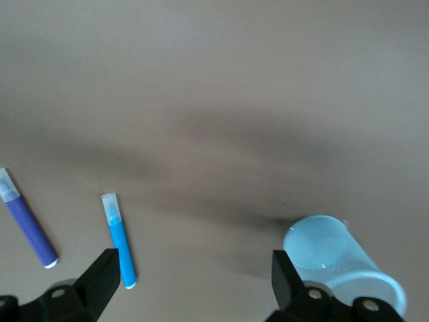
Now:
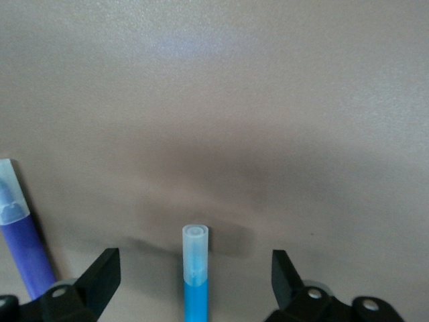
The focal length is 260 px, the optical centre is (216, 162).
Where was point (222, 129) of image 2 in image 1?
[111, 141]
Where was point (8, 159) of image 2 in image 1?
[3, 168]
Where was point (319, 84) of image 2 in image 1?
[154, 113]
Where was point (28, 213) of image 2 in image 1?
[19, 195]
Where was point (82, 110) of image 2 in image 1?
[37, 139]
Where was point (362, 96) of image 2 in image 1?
[179, 116]
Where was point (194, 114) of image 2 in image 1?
[94, 135]
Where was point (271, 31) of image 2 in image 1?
[123, 90]
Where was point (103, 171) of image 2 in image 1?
[54, 169]
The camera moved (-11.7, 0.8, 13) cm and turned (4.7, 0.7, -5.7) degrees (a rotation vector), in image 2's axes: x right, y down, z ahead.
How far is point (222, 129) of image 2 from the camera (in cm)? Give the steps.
Same point in image 1: (111, 141)
Lens distortion: small
Without the rotation = (111, 141) rotated by (-4.7, -0.7, 5.7) degrees = (109, 152)
Shift in x = 109 - 222 = -113 px
Pixels from centre = 109 - 216 = -107 px
Depth = (focal length * move right - pixels from centre * move ahead) / shift = (260 * (-11.7) - (-107) * 13) / (-113) = (-3042 - (-1391)) / (-113) = -1651 / (-113) = 14.6 cm
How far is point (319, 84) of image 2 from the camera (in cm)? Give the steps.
Same point in image 1: (154, 113)
Lens distortion: small
Without the rotation = (154, 113) rotated by (-4.7, -0.7, 5.7) degrees = (156, 129)
Shift in x = 156 - 319 = -163 px
Pixels from centre = 156 - 216 = -60 px
Depth = (focal length * move right - pixels from centre * move ahead) / shift = (260 * (-11.7) - (-60) * 13) / (-163) = (-3042 - (-780)) / (-163) = -2262 / (-163) = 13.9 cm
